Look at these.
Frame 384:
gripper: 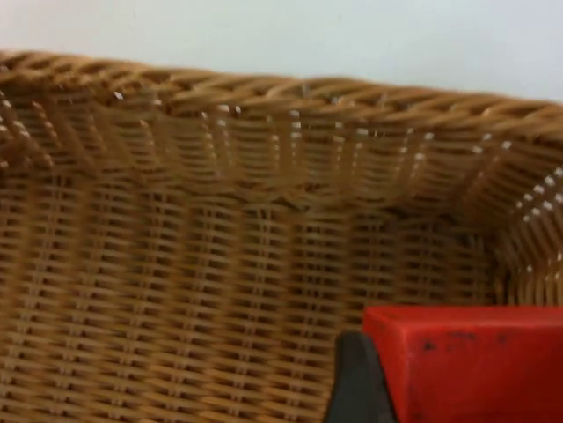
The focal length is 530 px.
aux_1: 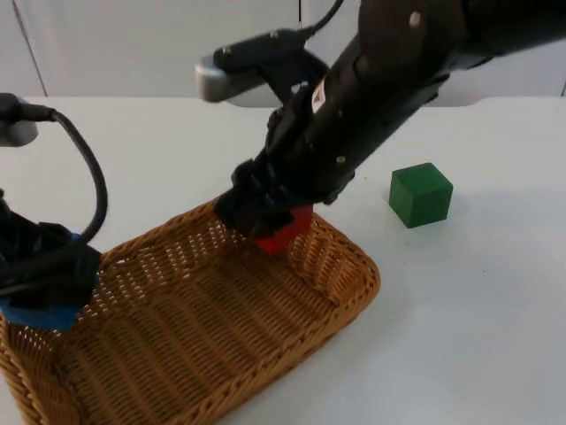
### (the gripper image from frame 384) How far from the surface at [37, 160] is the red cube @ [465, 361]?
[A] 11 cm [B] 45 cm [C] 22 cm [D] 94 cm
C

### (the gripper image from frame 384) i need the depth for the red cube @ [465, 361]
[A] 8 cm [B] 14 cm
A

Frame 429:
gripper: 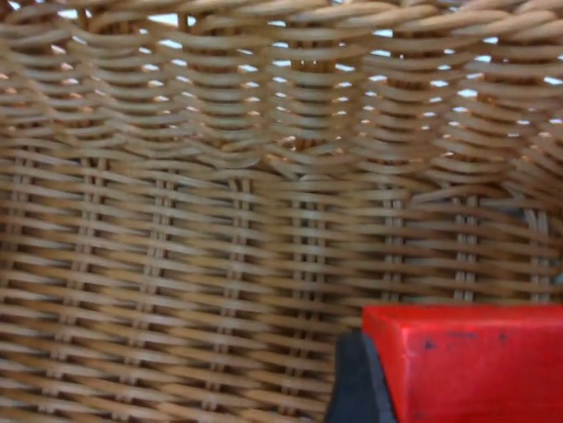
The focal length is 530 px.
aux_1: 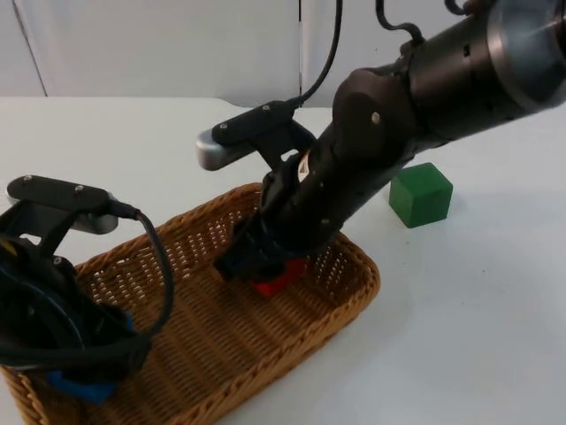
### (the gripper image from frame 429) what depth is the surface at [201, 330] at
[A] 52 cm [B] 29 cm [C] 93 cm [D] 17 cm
D

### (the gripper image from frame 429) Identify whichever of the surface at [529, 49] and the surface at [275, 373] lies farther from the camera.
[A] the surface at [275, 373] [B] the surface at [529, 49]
A

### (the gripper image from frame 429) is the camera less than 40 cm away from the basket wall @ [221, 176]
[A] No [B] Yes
B

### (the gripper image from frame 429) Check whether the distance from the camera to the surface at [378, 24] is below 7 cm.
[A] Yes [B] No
B

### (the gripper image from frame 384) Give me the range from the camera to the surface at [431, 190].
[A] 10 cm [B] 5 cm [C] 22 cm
C

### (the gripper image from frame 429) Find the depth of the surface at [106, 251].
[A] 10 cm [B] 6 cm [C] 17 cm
C

